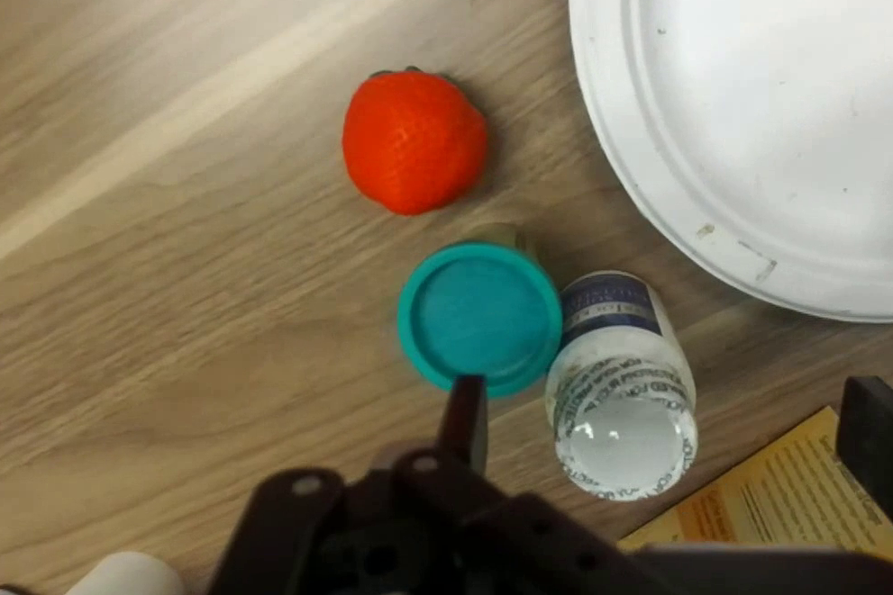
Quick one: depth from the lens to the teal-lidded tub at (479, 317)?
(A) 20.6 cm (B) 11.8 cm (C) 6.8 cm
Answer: A
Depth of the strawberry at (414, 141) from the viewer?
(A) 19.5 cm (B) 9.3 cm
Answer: A
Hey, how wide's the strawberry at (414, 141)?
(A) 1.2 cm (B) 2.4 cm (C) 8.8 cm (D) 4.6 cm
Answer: D
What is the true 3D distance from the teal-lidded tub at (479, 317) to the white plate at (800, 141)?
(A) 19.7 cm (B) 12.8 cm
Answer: B
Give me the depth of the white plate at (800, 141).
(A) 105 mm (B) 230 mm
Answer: B
